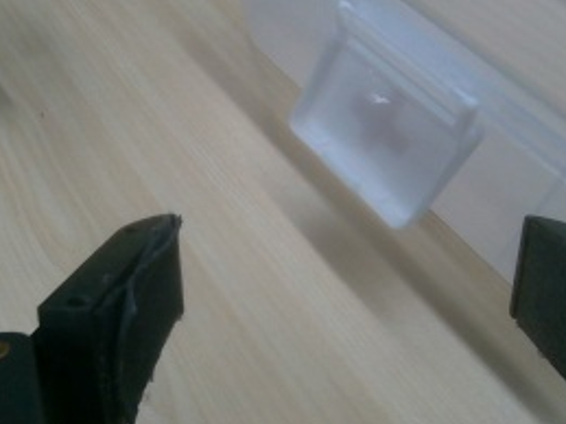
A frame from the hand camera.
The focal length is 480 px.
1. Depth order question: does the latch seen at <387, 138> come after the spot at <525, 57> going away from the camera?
No
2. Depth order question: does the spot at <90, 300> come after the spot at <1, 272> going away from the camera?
No
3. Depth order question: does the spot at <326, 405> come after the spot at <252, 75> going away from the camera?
No
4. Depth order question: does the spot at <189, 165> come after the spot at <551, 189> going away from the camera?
Yes
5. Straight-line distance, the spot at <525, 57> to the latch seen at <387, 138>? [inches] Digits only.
5.7
